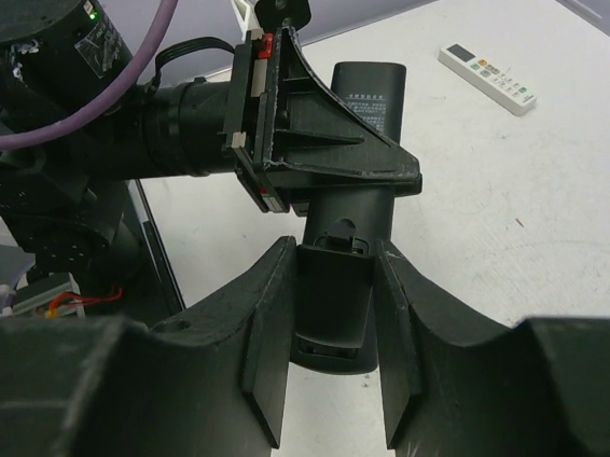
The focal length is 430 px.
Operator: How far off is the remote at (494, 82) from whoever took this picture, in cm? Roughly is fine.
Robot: 56
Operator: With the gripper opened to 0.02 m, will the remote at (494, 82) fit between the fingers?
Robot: No
